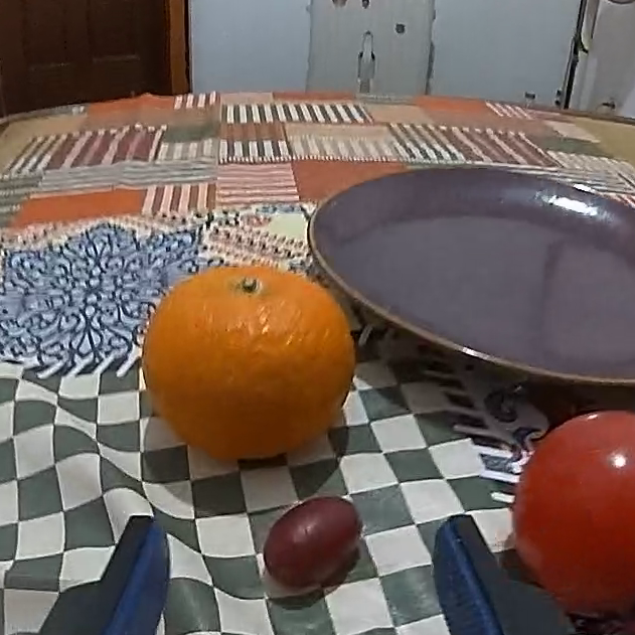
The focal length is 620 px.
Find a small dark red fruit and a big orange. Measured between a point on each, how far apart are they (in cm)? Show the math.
Small dark red fruit: at (312, 557), depth ≈ 14.6 cm
Big orange: at (247, 373), depth ≈ 16.2 cm
Gap across the image ≈ 4.8 cm
Depth gap = 16.2 - 14.6 = 1.6 cm
Straight-line distance = sqrt(gap across the image^2 + depth gap^2) = sqrt(4.8^2 + 1.6^2) = 5.1 cm
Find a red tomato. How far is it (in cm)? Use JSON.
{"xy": [601, 518], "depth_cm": 12.3}
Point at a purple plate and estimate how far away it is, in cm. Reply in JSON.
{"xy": [514, 268], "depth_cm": 27.3}
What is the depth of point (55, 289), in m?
0.269
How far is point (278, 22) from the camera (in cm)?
187.9
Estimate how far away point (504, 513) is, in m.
0.170
